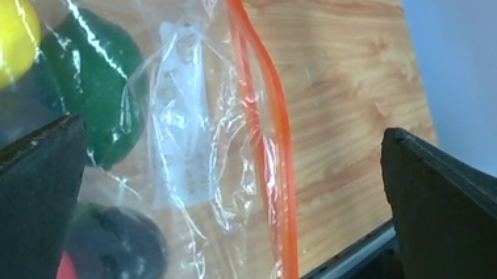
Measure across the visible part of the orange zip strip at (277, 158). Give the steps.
Actual size ≈ 2.3 cm
Endpoints: (257, 162), (292, 156)
Size in pixels = √((292 − 257)² + (162 − 156)²) = 36 px
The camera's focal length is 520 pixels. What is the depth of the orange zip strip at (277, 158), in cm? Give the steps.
Depth = focal length × actual size ÷ size in pixels = 520 × 2.3 ÷ 36 = 33.2 cm
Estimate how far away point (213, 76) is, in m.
0.411
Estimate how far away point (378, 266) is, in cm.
52.5
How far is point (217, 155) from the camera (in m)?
0.408
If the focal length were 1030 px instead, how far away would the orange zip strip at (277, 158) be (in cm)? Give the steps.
Depth = focal length × actual size ÷ size in pixels = 1030 × 2.3 ÷ 36 = 65.8 cm
